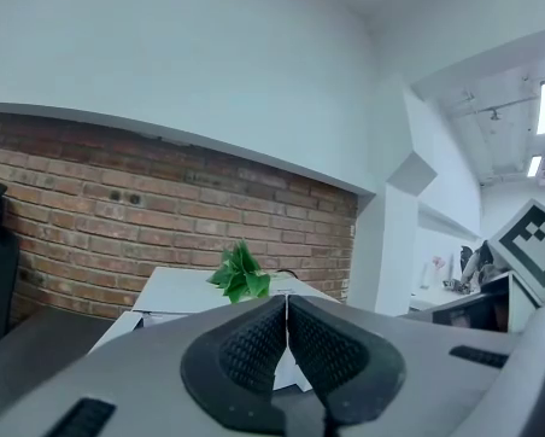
distance camera the spot at pixel x=303, y=94
Report lengths in centimetres.
69.3
In this picture, how far from the camera is the spot at pixel x=333, y=217? Report lengths in centimetres.
92.4
Tell me how far into the scene the spot at pixel x=396, y=326 sits, measured from the camera. Report lengths in centimetres.
6.4
Kindly provide the distance between the spot at pixel x=333, y=217 and the spot at pixel x=156, y=170. Report lengths in centimetres.
82.7
How far does the spot at pixel x=227, y=225 lie from the point of view of this shot? Report lengths in centimetres.
68.5
Is the spot at pixel x=287, y=269 less than 50 cm away from where the picture was taken?
no
Determine the distance from the spot at pixel x=227, y=225 to the spot at pixel x=396, y=326. Report lengths in centimetres.
66.1
How far is the spot at pixel x=156, y=170 from where the picture was taken? Report lengths in centimetres.
57.3
